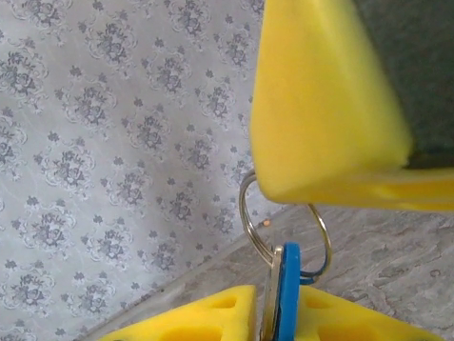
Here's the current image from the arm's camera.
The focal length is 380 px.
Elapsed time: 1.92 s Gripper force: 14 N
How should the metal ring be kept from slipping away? Keep a firm grip on the attached piece.
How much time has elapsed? 1.92 s
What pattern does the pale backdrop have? It has a repeating grey floral pattern.
What's the lateral misalignment of the blue keys located at (285, 316) relative to the jaws? Tell me briefly. 3mm right.
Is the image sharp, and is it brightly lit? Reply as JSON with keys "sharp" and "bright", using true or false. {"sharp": false, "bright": true}
